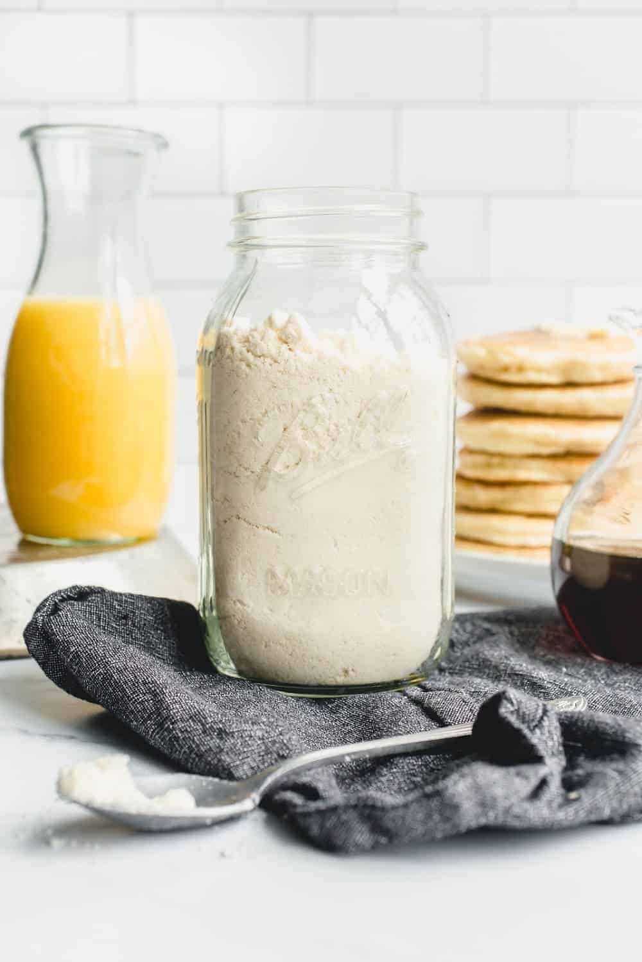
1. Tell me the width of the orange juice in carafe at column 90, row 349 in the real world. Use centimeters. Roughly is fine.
7 centimeters
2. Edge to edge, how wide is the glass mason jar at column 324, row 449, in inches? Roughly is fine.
4 inches
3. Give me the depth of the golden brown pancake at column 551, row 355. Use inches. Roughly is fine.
33 inches
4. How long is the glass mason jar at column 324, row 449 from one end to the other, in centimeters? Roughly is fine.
18 centimeters
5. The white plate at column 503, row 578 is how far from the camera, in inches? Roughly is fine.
32 inches
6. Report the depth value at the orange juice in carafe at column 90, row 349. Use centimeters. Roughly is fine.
78 centimeters
